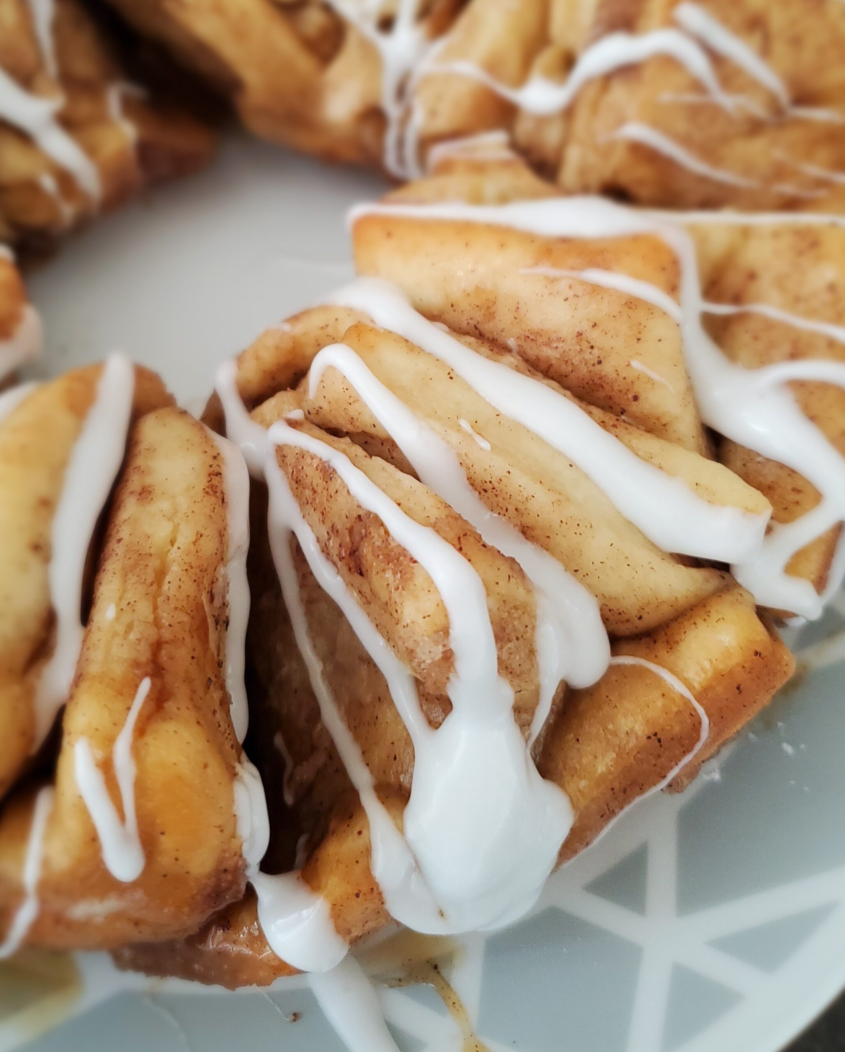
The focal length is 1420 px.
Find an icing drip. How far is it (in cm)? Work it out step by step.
Pixel: (457, 761)
Edge pixels: (284, 424), (503, 921)
Apparent size = √((503 - 284)² + (921 - 424)²) = 543 px
Actual size ≈ 6.7 cm
Depth = focal length × actual size / apparent size = 1420 × 6.7 / 543 = 17.5 cm
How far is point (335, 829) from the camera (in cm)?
18.4
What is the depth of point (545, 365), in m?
0.195
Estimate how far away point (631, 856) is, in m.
0.195
